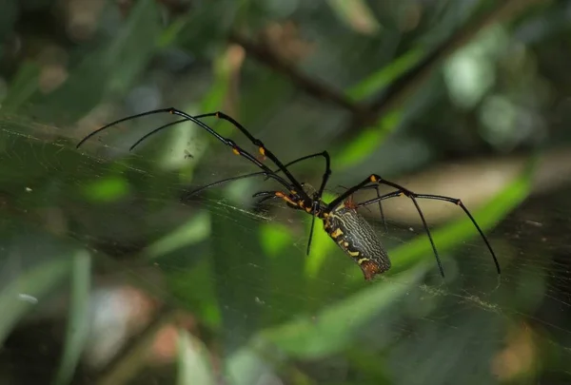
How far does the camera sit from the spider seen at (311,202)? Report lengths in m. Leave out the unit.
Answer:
0.312
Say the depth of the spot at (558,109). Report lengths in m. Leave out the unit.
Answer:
0.457
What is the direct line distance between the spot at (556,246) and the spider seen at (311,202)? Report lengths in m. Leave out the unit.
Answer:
0.081
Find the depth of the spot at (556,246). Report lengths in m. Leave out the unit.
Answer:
0.316
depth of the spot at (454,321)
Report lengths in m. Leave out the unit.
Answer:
0.319
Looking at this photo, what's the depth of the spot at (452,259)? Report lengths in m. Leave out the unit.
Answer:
0.311
